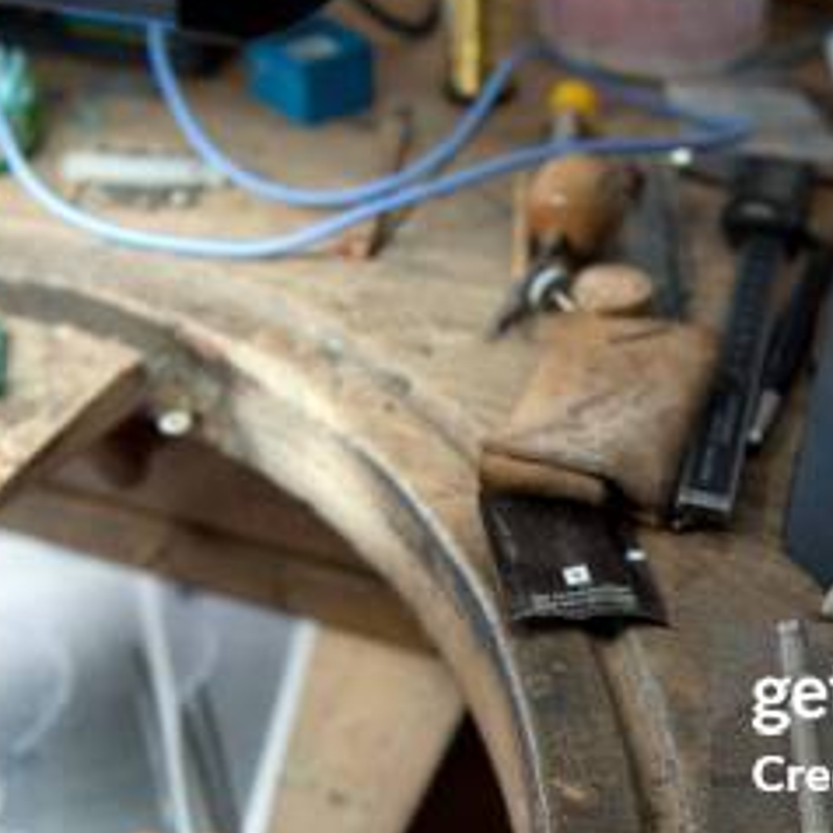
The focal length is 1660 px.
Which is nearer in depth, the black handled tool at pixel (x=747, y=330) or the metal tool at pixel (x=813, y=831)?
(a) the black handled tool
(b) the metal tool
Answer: (b) the metal tool
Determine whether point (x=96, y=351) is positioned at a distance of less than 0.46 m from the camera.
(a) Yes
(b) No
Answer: (b) No
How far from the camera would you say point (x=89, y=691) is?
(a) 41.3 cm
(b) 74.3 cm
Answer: (b) 74.3 cm
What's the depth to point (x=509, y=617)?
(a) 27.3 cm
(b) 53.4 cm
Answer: (b) 53.4 cm
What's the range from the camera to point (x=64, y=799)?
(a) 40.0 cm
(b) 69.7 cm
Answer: (b) 69.7 cm
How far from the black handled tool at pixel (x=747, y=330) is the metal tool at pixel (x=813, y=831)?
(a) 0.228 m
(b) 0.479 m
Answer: (a) 0.228 m
